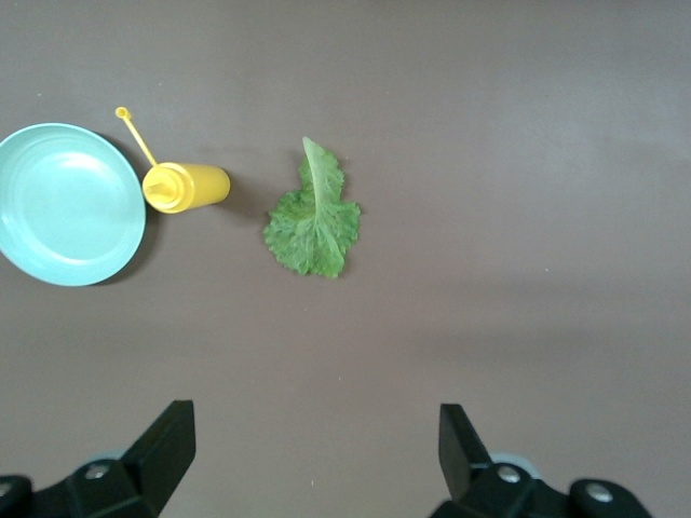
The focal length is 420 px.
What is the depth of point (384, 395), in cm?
58.5
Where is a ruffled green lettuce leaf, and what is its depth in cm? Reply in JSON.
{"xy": [313, 216], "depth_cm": 51.9}
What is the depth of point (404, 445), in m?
0.601
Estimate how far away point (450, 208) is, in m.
0.537
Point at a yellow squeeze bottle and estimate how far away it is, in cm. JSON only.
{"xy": [187, 187], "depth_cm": 39.3}
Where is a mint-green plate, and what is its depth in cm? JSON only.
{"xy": [65, 203], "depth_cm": 52.3}
